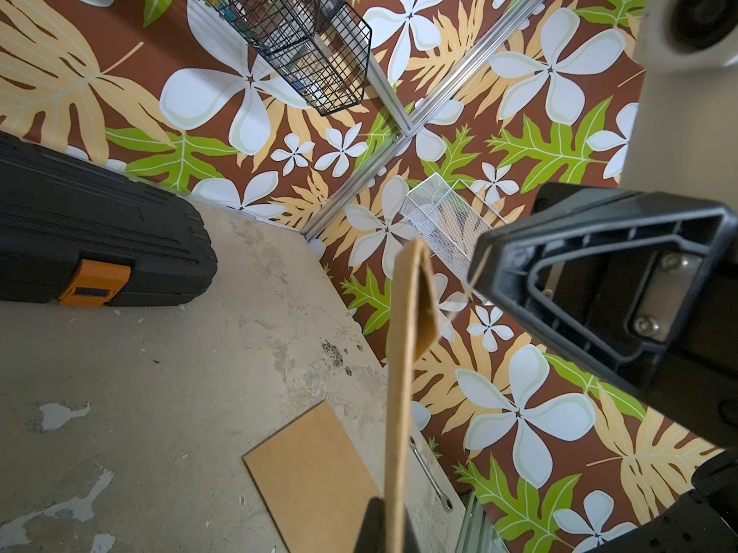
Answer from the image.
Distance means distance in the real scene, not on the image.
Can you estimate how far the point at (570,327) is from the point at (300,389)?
16.9 inches.
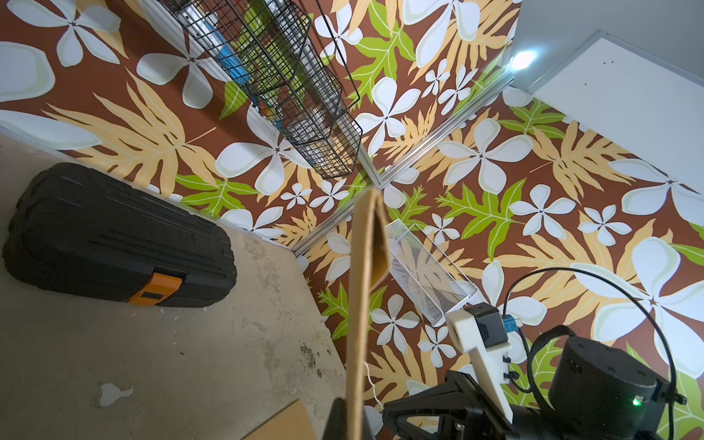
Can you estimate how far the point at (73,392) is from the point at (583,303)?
34.2 inches.
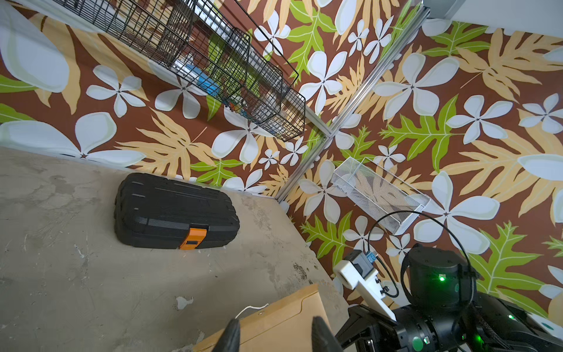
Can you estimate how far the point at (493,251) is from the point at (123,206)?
34.1 inches.
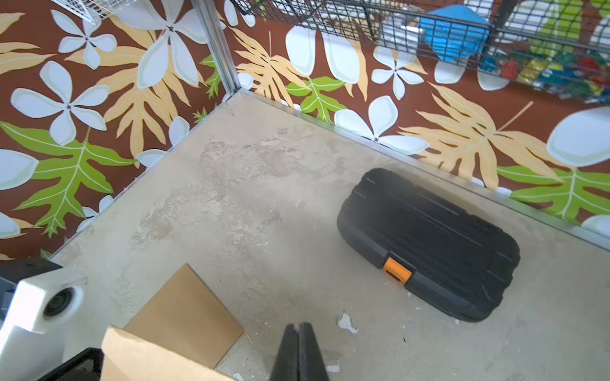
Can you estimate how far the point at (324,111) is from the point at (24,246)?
29.0 inches.
